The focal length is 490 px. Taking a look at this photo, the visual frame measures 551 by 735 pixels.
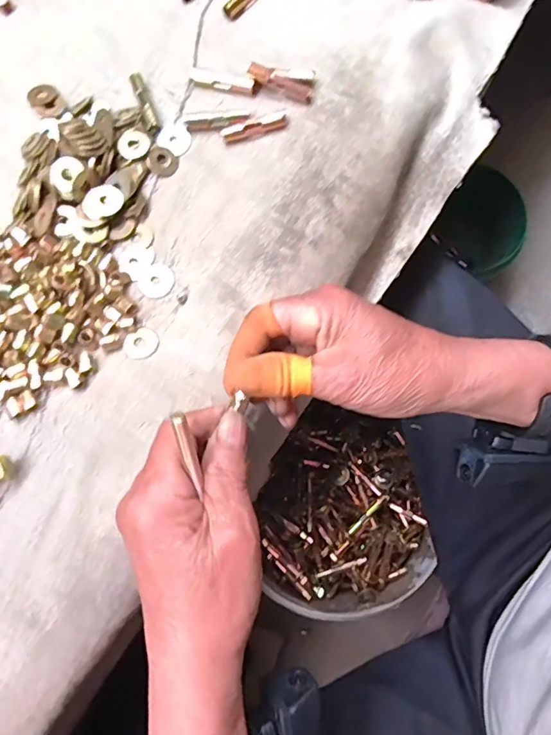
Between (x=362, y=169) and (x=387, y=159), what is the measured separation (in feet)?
0.07

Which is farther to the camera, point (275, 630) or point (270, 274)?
point (275, 630)

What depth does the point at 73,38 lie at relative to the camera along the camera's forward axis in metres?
0.36

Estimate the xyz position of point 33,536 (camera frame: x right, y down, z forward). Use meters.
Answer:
(-0.140, 0.098, 0.283)

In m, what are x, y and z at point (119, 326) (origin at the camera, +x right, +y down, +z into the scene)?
(-0.100, -0.026, 0.314)

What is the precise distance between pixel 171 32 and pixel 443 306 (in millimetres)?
324

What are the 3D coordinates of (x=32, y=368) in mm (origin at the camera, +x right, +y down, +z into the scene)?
(-150, 1, 303)

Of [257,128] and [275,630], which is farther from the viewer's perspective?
[275,630]

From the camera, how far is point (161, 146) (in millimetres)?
342

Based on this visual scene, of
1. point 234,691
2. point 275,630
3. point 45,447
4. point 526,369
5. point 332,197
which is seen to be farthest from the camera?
point 275,630

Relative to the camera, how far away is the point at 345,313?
0.26 metres

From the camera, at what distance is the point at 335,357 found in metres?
0.26

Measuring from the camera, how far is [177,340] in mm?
315

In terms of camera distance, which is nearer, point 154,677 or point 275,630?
point 154,677

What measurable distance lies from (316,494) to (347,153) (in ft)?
1.21

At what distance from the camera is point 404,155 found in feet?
1.17

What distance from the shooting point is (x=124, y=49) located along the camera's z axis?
0.37m

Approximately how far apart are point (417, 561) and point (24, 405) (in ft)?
1.52

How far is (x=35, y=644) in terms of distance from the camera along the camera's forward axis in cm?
26.9

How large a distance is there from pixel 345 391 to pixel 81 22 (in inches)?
13.69

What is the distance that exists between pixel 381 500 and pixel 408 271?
0.50m

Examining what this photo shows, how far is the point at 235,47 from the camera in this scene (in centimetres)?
36.2

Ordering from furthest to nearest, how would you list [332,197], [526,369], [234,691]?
[332,197], [526,369], [234,691]
